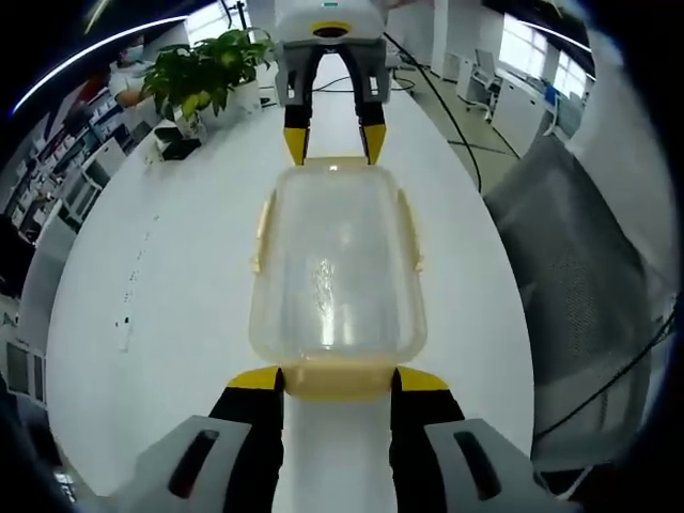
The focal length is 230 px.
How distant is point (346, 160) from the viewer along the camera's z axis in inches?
7.78

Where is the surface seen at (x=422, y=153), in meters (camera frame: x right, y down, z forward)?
(0.162, -0.213, 0.373)

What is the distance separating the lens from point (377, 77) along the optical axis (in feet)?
0.47

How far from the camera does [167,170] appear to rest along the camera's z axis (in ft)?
1.41

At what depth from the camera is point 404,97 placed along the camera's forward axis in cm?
53.0

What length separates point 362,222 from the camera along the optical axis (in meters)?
0.21

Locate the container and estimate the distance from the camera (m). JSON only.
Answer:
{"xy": [337, 267], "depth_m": 0.211}

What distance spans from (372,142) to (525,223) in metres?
0.26

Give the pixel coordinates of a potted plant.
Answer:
(203, 70)

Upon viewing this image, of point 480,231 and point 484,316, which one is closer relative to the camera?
point 484,316

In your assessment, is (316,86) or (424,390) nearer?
(424,390)

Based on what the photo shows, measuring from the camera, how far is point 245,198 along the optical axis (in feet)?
1.10

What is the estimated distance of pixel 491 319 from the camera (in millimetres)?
221

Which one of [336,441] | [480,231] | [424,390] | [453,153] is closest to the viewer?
[424,390]

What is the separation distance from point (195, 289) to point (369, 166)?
0.26 meters

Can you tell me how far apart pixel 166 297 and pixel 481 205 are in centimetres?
50.6

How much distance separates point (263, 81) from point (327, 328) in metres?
1.10

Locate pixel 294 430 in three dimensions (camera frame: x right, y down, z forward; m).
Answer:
(-0.043, 0.165, 0.179)

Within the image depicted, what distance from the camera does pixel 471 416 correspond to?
0.558ft

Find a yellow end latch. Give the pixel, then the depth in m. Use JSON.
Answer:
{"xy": [337, 379], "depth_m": 0.109}
